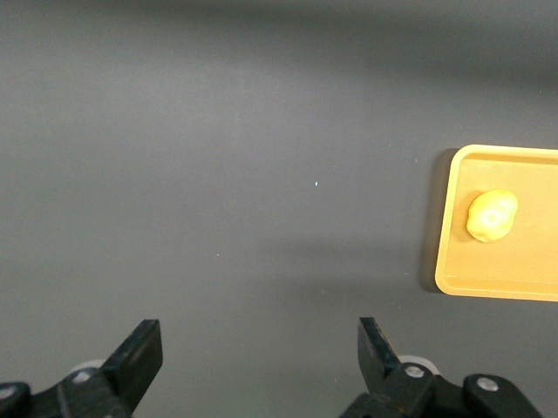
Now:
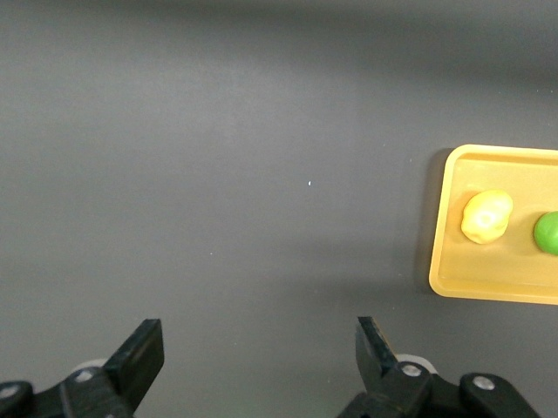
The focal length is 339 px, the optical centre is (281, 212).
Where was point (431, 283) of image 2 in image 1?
[437, 282]
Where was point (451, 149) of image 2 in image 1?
[456, 149]
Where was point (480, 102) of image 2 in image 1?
[485, 102]
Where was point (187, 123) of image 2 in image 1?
[193, 124]
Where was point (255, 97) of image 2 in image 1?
[261, 98]
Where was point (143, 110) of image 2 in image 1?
[149, 111]
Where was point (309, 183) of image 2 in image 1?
[316, 183]
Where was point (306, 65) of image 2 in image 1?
[312, 66]
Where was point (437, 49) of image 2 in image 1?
[442, 50]
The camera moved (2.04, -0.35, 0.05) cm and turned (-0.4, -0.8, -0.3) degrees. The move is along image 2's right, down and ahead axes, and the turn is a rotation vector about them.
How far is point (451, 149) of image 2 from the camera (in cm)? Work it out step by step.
Match in image 1: (456, 149)
Lens distortion: small
Without the rotation = (456, 149) rotated by (0.4, 0.8, 0.3) degrees = (463, 147)
Shift in x = 463 - 451 = 12 px
Pixels from centre = 463 - 281 = 182 px
Depth = (focal length × move right - pixels from centre × move ahead) / shift = (339 × 2.04 - 182 × 0.05) / 12 = (691.56 - 9.1) / 12 = 682.46 / 12 = 56.9 cm
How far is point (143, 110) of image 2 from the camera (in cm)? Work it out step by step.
Match in image 1: (149, 111)
Lens distortion: small
Without the rotation = (149, 111) rotated by (0.4, 0.8, 0.3) degrees = (155, 108)
Shift in x = 155 - 143 = 12 px
Pixels from centre = 155 - 281 = -126 px
Depth = (focal length × move right - pixels from centre × move ahead) / shift = (339 × 2.04 - (-126) × 0.05) / 12 = (691.56 - (-6.3)) / 12 = 697.86 / 12 = 58.2 cm
